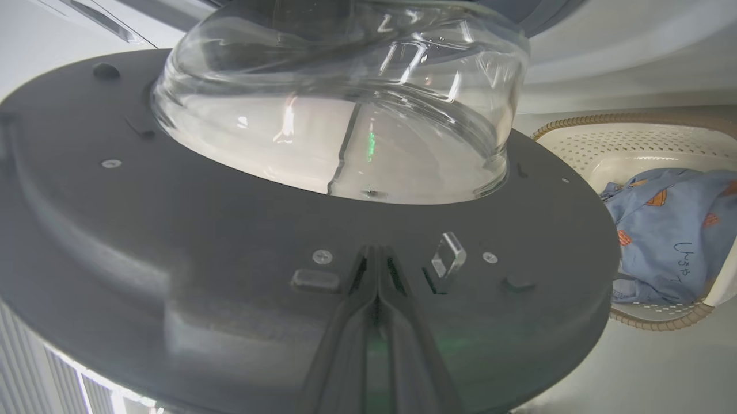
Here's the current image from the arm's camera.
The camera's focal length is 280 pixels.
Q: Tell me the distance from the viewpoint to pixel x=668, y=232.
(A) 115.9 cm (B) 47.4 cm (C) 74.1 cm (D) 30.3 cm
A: (D) 30.3 cm
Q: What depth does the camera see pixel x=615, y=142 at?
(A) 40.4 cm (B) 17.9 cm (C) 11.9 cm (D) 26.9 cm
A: (A) 40.4 cm
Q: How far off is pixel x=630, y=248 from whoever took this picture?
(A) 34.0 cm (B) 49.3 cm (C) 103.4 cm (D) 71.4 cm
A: (A) 34.0 cm
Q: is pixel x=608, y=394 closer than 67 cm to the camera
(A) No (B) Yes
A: (B) Yes
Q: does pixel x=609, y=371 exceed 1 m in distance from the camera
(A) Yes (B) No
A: (B) No
